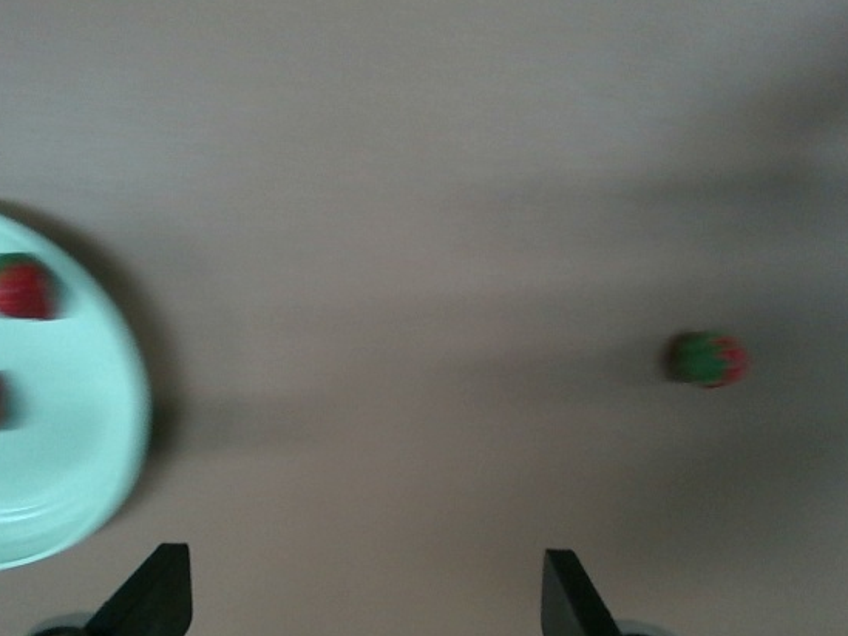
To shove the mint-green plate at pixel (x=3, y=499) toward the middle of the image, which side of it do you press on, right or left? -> left
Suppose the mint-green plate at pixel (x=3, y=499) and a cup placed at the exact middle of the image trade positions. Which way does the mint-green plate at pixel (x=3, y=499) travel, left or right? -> right
